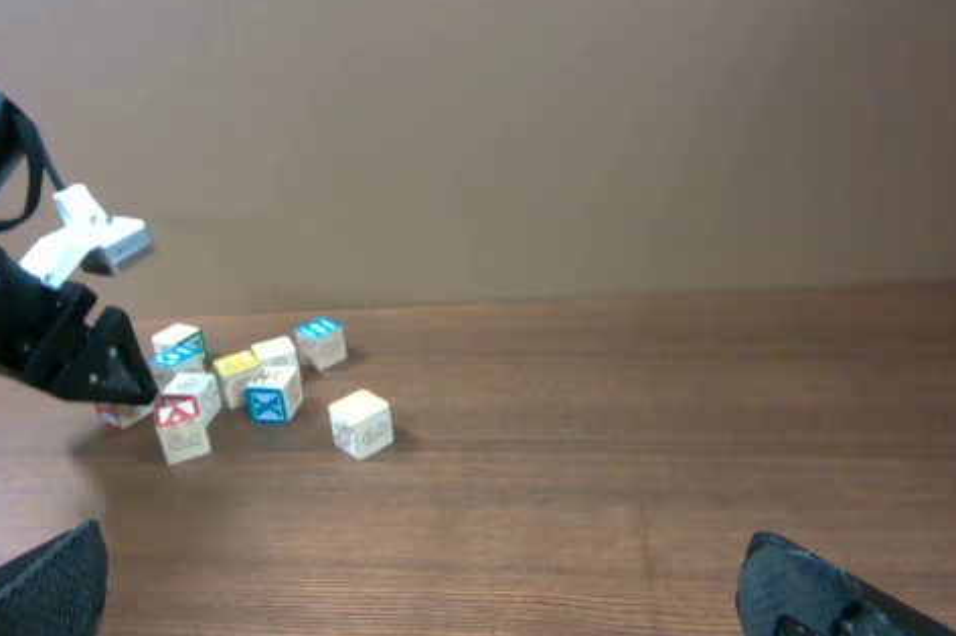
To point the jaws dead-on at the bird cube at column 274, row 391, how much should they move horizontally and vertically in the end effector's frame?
Left 4.2 inches, down 6.4 inches.
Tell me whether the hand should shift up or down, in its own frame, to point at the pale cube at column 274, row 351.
Down.
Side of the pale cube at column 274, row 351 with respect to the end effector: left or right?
Left.
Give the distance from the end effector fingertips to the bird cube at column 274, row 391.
~14.9 inches.
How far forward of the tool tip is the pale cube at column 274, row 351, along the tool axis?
~14.8 inches.
